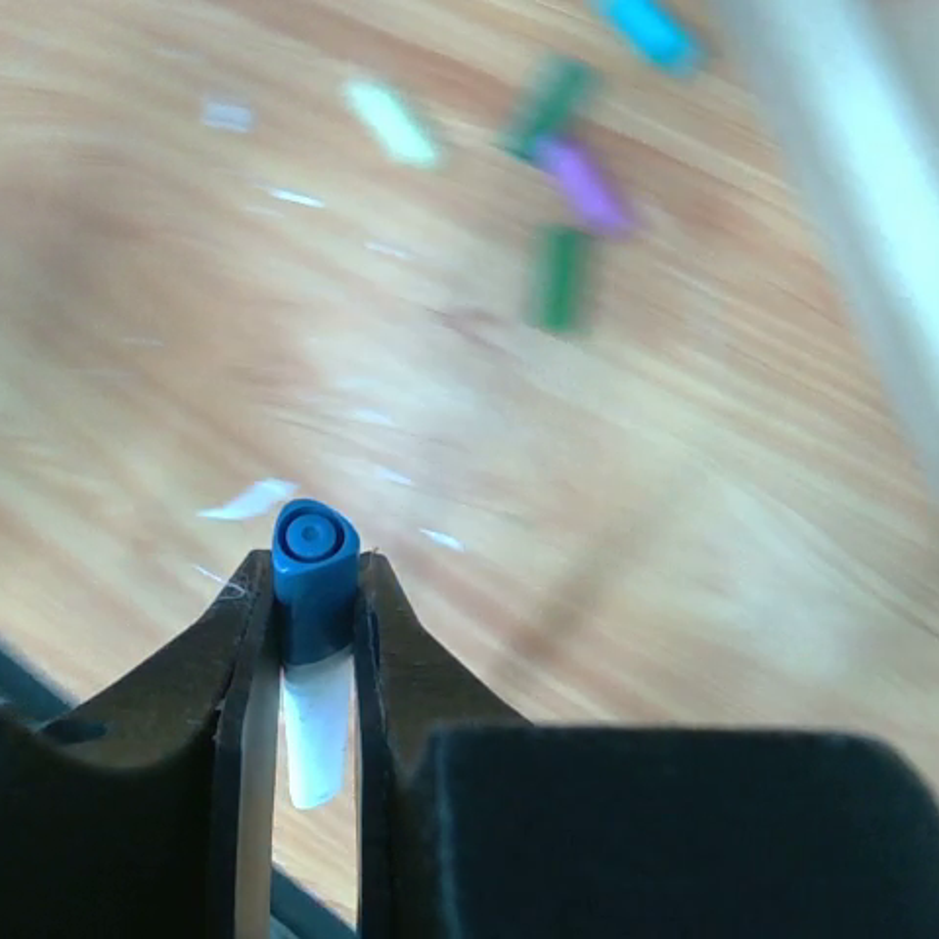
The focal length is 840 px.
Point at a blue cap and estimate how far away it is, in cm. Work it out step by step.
Location: (313, 536)
Endpoints: (315, 501), (315, 660)
Size in the image = 660 − 501 = 159 px
True size ≈ 2.3 cm
Distance from the camera = focal length × true size / size in the image = 840 × 2.3 / 159 = 12.2 cm
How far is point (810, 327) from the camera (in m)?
0.237
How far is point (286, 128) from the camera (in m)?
0.291
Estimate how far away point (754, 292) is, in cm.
24.1
